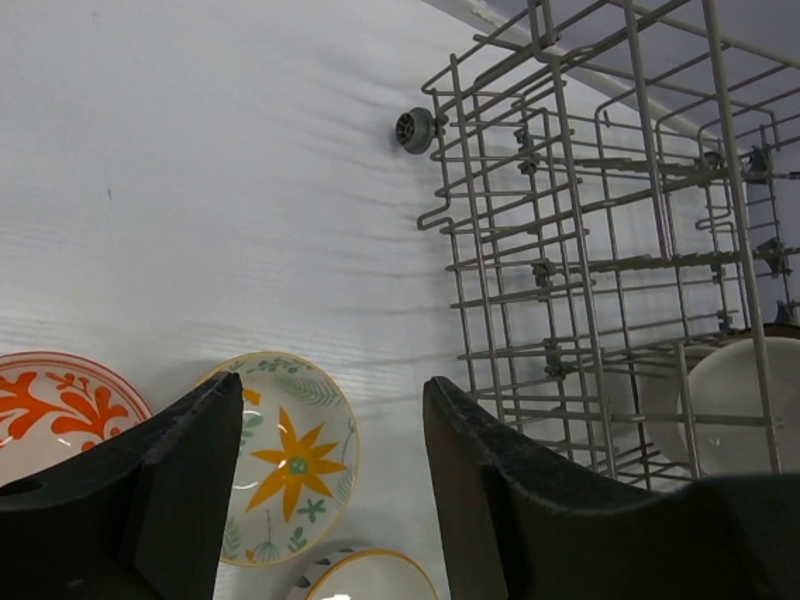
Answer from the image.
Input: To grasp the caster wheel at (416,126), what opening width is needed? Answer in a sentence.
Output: The real width of the caster wheel at (416,126) is roughly 0.031 metres.
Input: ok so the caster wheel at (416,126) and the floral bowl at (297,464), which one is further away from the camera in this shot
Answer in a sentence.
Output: Of the caster wheel at (416,126) and the floral bowl at (297,464), the one farther from the camera is the caster wheel.
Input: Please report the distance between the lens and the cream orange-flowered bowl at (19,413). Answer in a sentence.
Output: The depth at the cream orange-flowered bowl at (19,413) is 0.285 metres.
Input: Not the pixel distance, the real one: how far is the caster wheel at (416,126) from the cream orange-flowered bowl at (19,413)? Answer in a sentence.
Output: The vector from the caster wheel at (416,126) to the cream orange-flowered bowl at (19,413) has a length of 0.335 metres.
